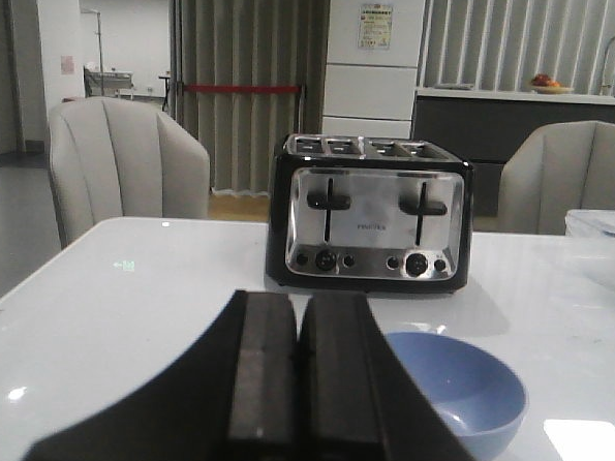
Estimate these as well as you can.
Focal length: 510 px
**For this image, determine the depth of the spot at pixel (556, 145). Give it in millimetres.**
It's roughly 1647 millimetres from the lens.

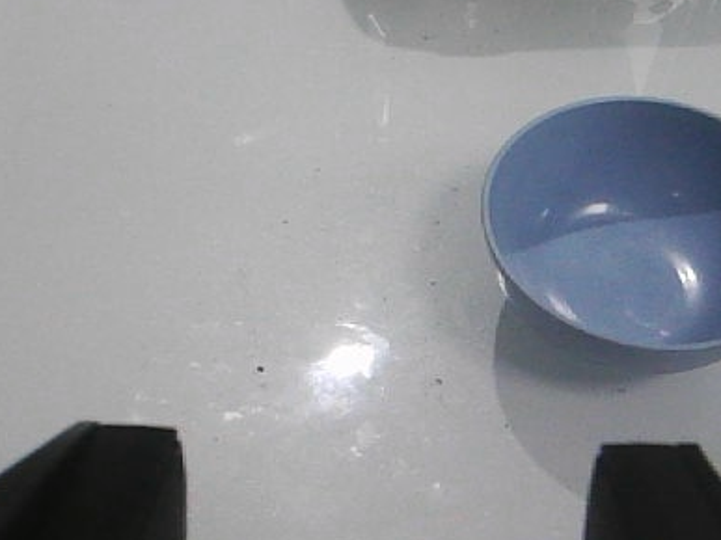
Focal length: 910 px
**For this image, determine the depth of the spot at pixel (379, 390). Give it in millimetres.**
It's roughly 391 millimetres from the lens.

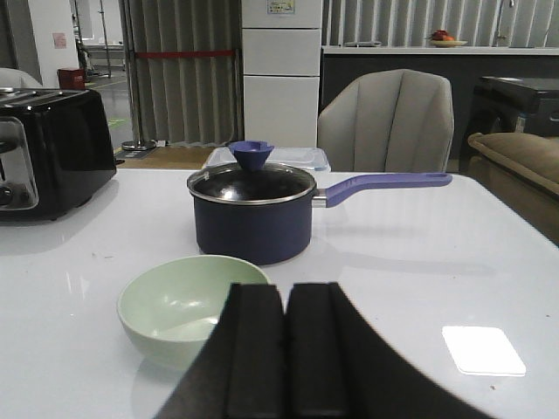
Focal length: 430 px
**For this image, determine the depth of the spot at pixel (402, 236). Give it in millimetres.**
It's roughly 625 millimetres from the lens.

